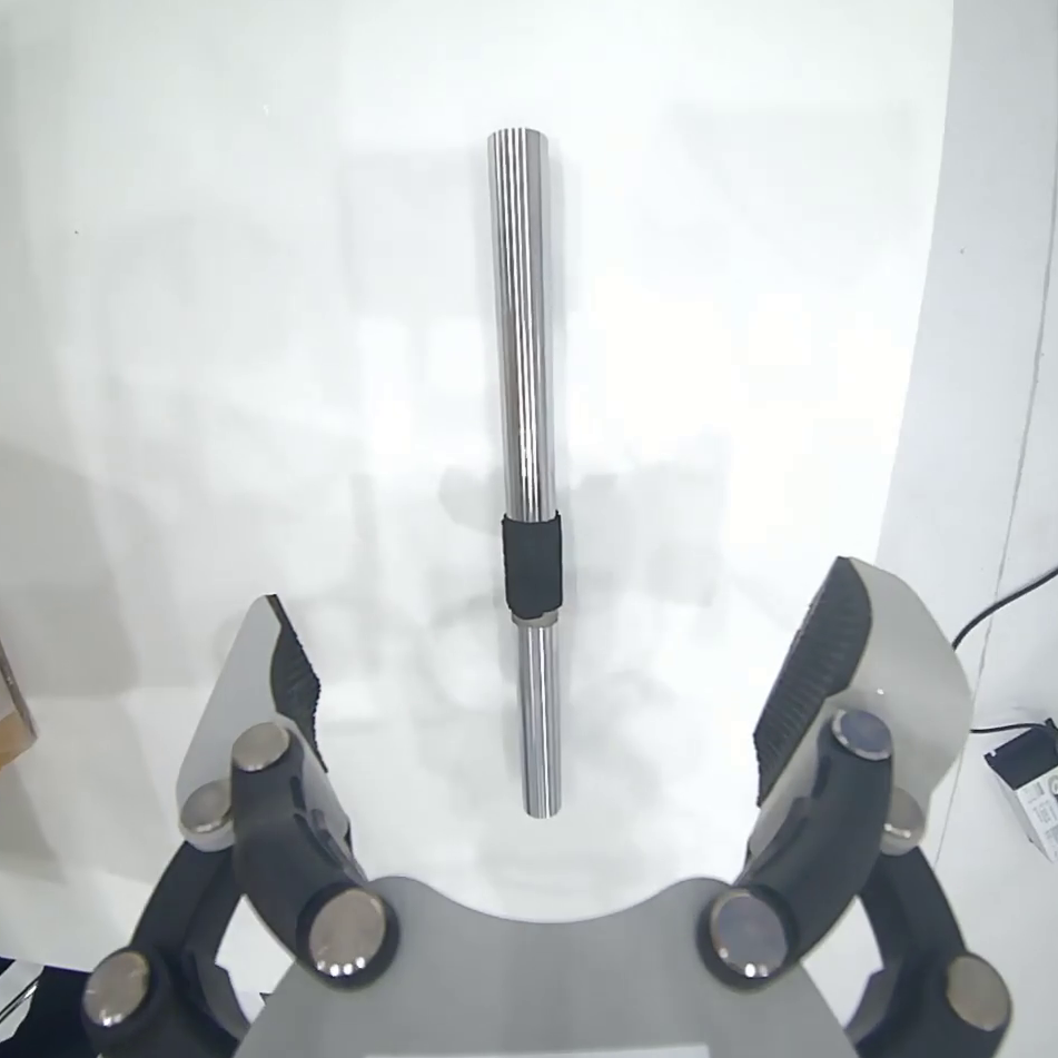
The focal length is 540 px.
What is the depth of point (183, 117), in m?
0.146
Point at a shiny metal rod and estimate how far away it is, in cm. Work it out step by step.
Pixel: (530, 401)
Endpoints: (517, 129), (542, 818)
Span in the image = sqrt((542 - 517)**2 + (818 - 129)**2) = 689 px
Real span ~ 23.3 cm
Distance = focal length * real span / span in the image = 540 * 23.3 / 689 = 18.3 cm
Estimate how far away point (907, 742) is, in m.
0.076
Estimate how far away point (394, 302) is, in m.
0.165
